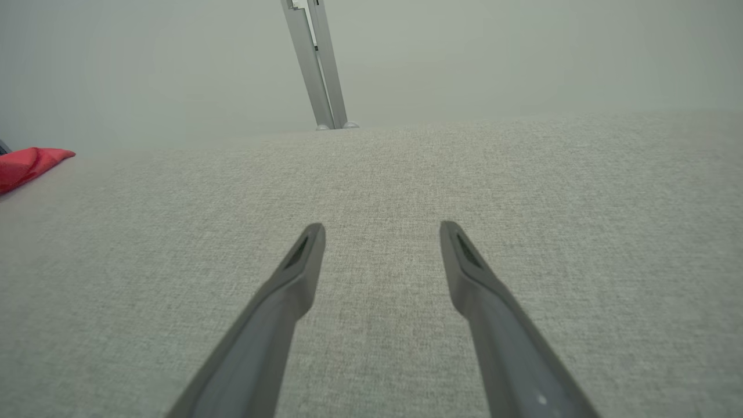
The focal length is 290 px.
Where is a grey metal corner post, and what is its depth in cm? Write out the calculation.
Pixel: (321, 76)
Endpoints: (300, 68), (334, 59)
Size in pixels = √((334 − 300)² + (68 − 59)²) = 35 px
Actual size ≈ 7.4 cm
Depth = focal length × actual size / size in pixels = 290 × 7.4 / 35 = 61.3 cm
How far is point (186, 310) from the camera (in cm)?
15.2
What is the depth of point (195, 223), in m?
0.21
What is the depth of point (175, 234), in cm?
20.3
